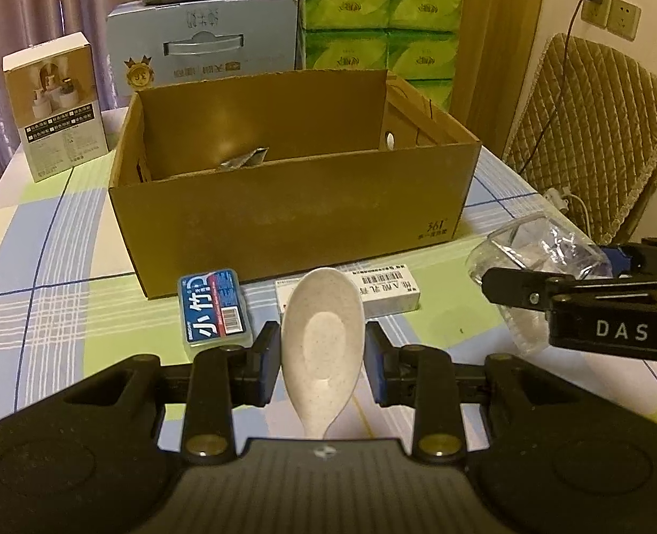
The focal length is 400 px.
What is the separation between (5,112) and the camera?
1.078 meters

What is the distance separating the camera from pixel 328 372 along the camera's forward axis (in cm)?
14.8

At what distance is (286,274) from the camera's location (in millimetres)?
396

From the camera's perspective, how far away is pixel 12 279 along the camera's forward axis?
347mm

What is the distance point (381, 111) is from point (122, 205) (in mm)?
384

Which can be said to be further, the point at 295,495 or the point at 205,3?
the point at 205,3

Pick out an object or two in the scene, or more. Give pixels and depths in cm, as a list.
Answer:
- open cardboard box [296,209]: 33.6 cm
- light blue carton [205,43]: 46.3 cm
- small white product box [55,107]: 42.9 cm
- white speckled spoon [322,337]: 15.5 cm
- checked tablecloth [34,267]: 36.4 cm
- blue small case [217,310]: 31.8 cm

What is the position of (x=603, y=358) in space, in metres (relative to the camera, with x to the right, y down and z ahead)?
(0.278, 0.099, 0.327)

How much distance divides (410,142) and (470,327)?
0.248 m

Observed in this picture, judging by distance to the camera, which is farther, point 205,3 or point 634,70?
point 634,70

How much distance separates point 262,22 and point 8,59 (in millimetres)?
382

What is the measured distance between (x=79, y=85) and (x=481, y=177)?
1.967 feet

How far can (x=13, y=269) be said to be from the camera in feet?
1.168

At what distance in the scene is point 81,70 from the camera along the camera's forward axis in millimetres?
423

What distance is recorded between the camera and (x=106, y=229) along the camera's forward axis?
420 mm

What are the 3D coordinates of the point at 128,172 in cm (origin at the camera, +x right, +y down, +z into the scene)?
(-17.9, -8.2, 31.8)

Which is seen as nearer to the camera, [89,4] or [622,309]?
[622,309]

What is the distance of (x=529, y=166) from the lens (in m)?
0.965
